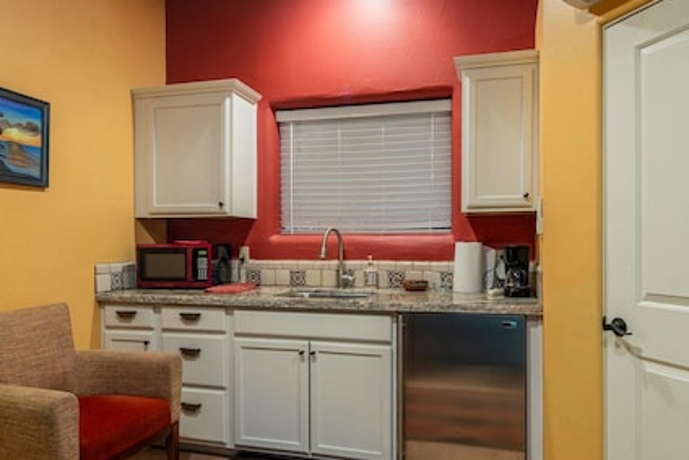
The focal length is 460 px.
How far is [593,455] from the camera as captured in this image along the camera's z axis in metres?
1.80

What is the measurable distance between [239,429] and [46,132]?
6.29 ft

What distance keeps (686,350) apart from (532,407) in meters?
0.78

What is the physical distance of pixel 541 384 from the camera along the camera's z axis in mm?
2067

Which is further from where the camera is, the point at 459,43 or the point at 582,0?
the point at 459,43

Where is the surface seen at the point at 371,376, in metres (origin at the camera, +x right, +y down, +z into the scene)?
(0.14, 0.75, 2.37)

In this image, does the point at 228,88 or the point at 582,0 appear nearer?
the point at 582,0

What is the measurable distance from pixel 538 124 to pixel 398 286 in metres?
1.27

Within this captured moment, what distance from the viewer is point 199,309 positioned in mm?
2658

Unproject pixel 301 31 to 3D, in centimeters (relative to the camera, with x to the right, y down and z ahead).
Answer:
(-29, -138, 327)

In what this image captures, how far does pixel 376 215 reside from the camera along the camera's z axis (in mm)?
3238

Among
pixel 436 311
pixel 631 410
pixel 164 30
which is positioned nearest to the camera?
pixel 631 410

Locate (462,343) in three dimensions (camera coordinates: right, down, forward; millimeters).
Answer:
(562, 541, 2183)

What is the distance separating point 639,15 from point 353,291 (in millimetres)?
2025

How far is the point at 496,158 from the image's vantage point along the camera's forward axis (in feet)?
8.50

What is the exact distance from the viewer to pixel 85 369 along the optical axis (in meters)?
2.35

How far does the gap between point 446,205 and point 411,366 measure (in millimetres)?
1227

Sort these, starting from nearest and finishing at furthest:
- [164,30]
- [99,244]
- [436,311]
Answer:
[436,311] < [99,244] < [164,30]

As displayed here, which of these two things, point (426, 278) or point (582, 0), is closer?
point (582, 0)

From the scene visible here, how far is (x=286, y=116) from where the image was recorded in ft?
11.1

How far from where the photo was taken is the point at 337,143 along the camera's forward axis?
332 centimetres

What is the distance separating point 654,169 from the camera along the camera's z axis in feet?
5.24

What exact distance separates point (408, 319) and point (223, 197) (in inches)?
57.8
